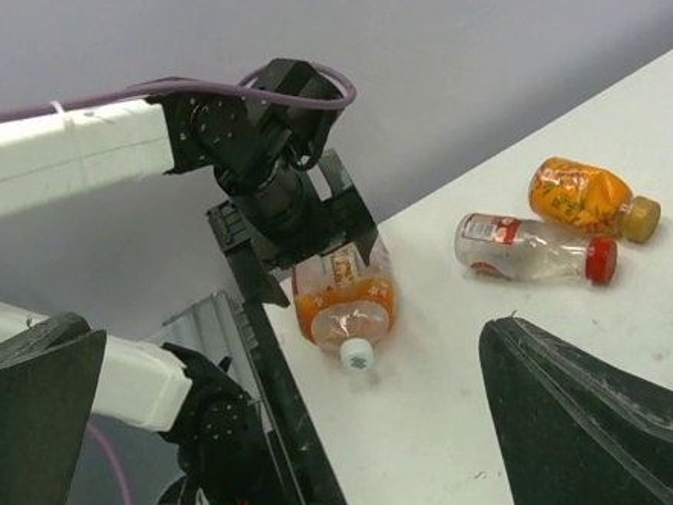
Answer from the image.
Measured from the camera, the closer of pixel 69,299 and pixel 177,408 is pixel 177,408.
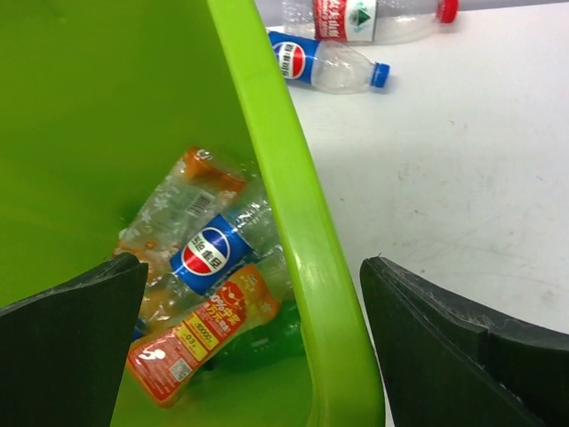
Measured from the camera, the closer of pixel 420,269 and pixel 17,344 is pixel 17,344.
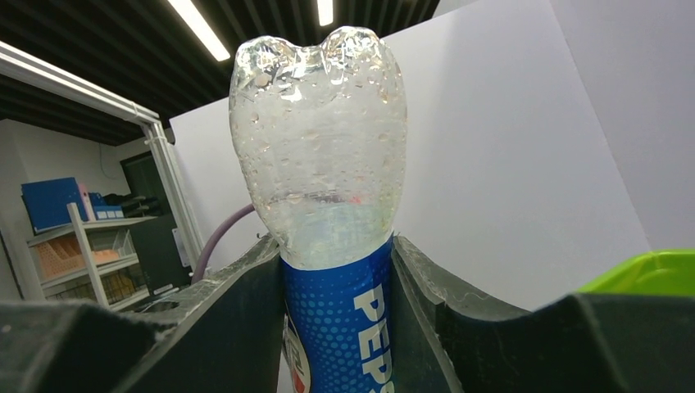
Measured from the camera, the closer of pixel 299,127 and pixel 610,136 is pixel 299,127.
